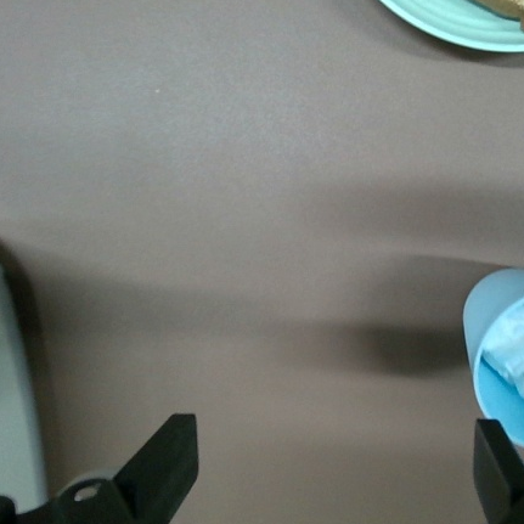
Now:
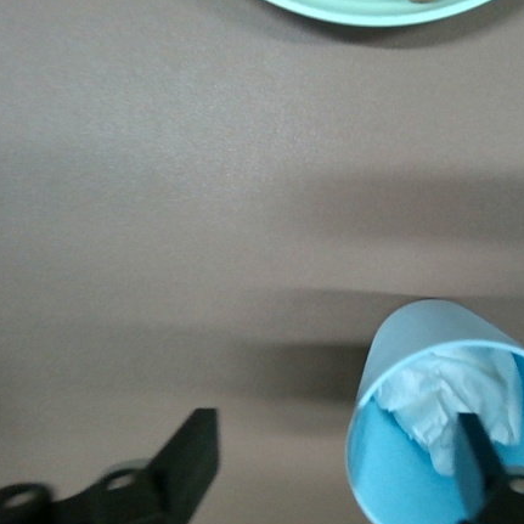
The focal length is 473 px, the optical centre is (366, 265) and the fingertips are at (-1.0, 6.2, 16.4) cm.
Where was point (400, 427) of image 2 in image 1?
[489, 366]
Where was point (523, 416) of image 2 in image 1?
out of view
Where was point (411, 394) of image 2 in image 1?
[506, 336]
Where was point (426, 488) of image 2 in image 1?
[517, 408]
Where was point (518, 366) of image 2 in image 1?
out of view
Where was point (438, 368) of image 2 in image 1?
out of view
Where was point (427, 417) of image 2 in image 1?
[517, 355]
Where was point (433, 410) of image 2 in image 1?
[522, 350]
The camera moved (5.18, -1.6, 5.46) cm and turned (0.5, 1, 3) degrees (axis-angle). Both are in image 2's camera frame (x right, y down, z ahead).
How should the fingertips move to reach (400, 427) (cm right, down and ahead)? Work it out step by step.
Same point in image 1: (489, 366)
Lens distortion: small
Without the rotation = (489, 366) rotated by (-0.5, -1, -3) degrees = (486, 364)
Shift in x = 486 − 400 = 86 px
Pixels from centre = 486 − 366 = 120 px
Depth = (focal length × move right − pixels from centre × move ahead) ÷ shift = (473 × 5.18 − 120 × 5.46) ÷ 86 = (2450.14 − 655.2) ÷ 86 = 1794.94 ÷ 86 = 20.9 cm
Right of the camera = (x − centre x) × depth ÷ focal length = (400 − 366) × 20.9 ÷ 473 = 1.5 cm
Down from the camera = (y − centre y) × depth ÷ focal length = (427 − 265) × 20.9 ÷ 473 = 7.2 cm
Offset = (right, down, depth) − fingertips = (1.5, 7.2, 20.9) − (-1.0, 6.2, 16.4) = (2.5, 1.0, 4.5) cm
Would closing now pinch that exact spot? no
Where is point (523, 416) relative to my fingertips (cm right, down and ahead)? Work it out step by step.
Same point in image 1: out of view, so can't triangulate
Estimated depth ≈ 18.0 cm
Right of the camera = (x − centre x) × depth ÷ focal length = (523 − 366) × 18.0 ÷ 473 = 6.0 cm
Down from the camera = (y − centre y) × depth ÷ focal length = (416 − 265) × 18.0 ÷ 473 = 5.7 cm
Offset = (right, down, depth) − fingertips = (6.0, 5.7, 18.0) − (-1.0, 6.2, 16.4) = (7.0, -0.5, 1.6) cm
Would closing now pinch that exact spot? no
